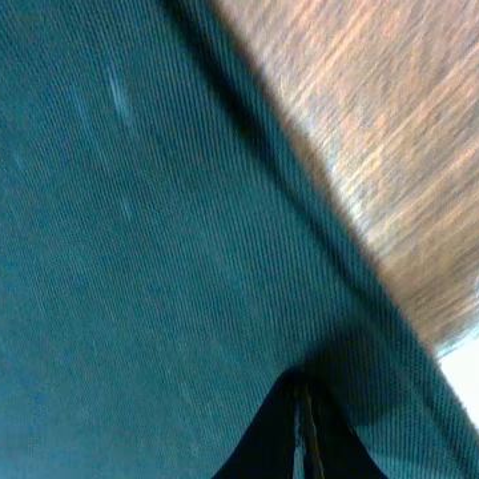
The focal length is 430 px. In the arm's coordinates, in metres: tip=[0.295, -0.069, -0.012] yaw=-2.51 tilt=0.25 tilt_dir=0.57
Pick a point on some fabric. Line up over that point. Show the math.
Fabric: pixel (79, 240)
Going straight down, the gripper lands at: (301, 391)
Error right in the picture: about -0.052 m
Error up in the picture: about 0.031 m
Picture right, in the arm's axes = (cos(yaw), sin(yaw)) = (cos(-2.51), sin(-2.51)) = (-0.807, -0.590)
Picture up, in the arm's axes = (-sin(yaw), cos(yaw)) = (0.590, -0.807)
Move = error right * picture right + error up * picture up = -0.052 * (-0.807, -0.590) + 0.031 * (0.590, -0.807) = (0.060, 0.006) m
Goal = tip + move = (0.295, -0.069) + (0.060, 0.006) = (0.355, -0.063) m
Length of the move = sqrt(0.060^2 + 0.006^2) = 0.060 m
Lined up before moving (within 0.02 m)? 0.060 >= 0.02, so no
